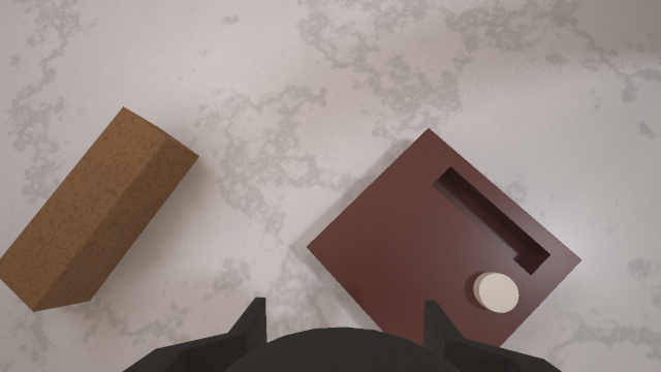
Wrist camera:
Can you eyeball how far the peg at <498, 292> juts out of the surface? 8 millimeters
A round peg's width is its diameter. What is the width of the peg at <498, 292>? 20 millimeters
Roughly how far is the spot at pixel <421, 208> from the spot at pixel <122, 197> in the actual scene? 188 millimeters
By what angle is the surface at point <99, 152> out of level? 0 deg
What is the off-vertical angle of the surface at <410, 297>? 90 deg
